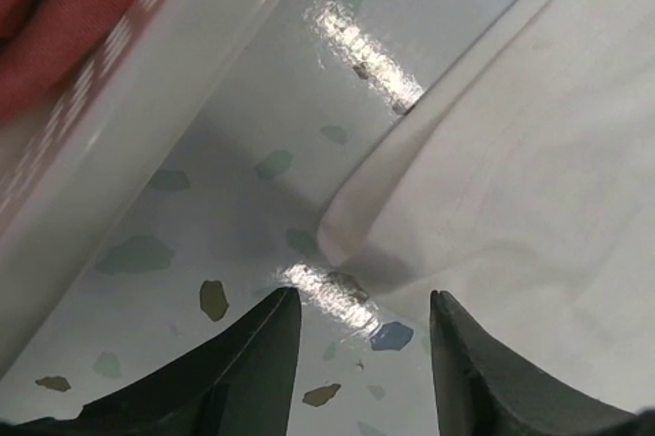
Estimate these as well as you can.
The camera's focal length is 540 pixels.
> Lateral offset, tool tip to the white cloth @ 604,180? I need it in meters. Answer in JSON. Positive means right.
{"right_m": 0.085}
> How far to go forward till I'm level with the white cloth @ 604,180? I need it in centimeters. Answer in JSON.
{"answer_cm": 5.5}
